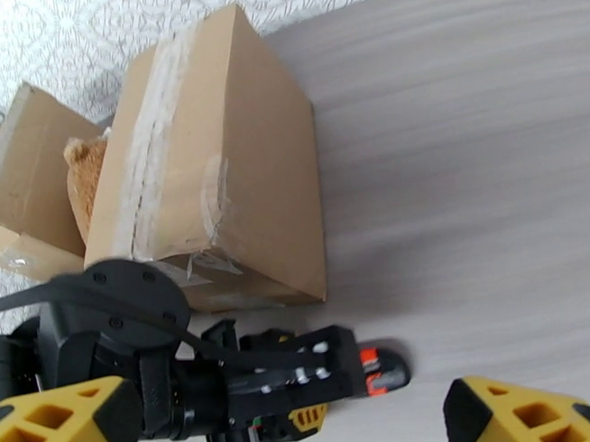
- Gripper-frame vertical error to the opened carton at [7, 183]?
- Down: 0.040 meters.
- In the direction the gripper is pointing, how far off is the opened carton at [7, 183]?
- ~0.267 meters.
